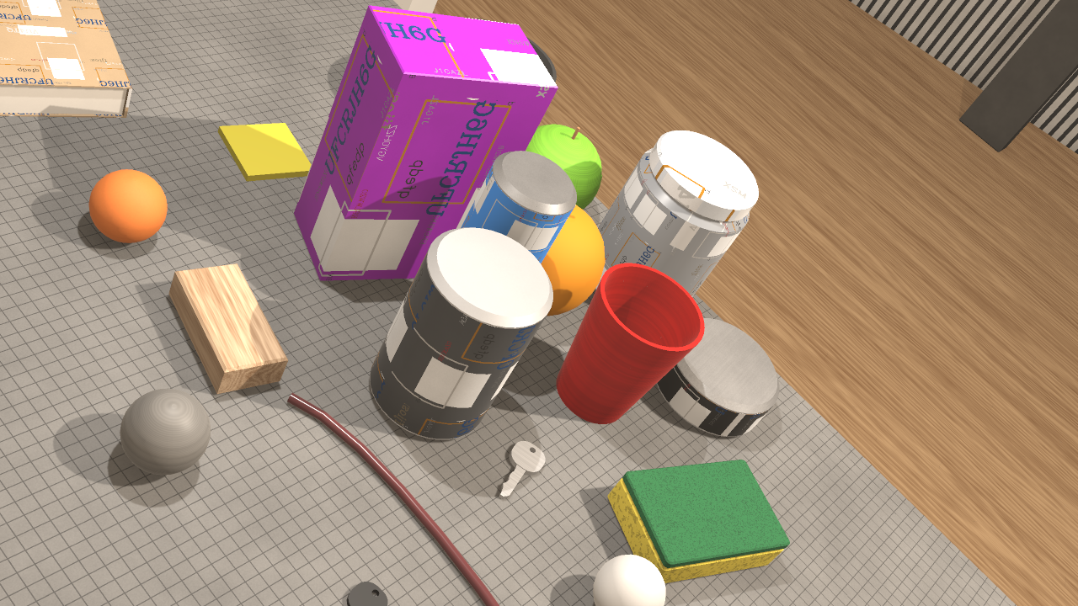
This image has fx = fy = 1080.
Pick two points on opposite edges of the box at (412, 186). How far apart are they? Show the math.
Physical size ≈ 17.6 cm
Edges: (379, 278), (473, 18)
Size in pixels = √((473 − 379)² + (278 − 18)²) = 276 px
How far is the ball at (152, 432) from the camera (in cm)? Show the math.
Physical size ≈ 4.2 cm
Edges: (120, 432), (210, 432)
Size in pixels = 210 − 120 = 90 px
Depth = focal length × physical size ÷ size in pixels = 1080 × 4.2 ÷ 90 = 50.4 cm
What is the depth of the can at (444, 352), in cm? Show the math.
Physical size ≈ 12.5 cm
Edges: (401, 426), (512, 240)
Size in pixels = √((512 − 401)² + (426 − 240)²) = 217 px
Depth = focal length × physical size ÷ size in pixels = 1080 × 12.5 ÷ 217 = 62.2 cm
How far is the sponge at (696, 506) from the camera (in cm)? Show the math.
Physical size ≈ 6.7 cm
Edges: (689, 464), (708, 575)
Size in pixels = √((708 − 689)² + (575 − 464)²) = 113 px
Depth = focal length × physical size ÷ size in pixels = 1080 × 6.7 ÷ 113 = 64.0 cm
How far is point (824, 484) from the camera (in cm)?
74.8
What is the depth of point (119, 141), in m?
0.692
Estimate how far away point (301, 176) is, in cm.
74.1
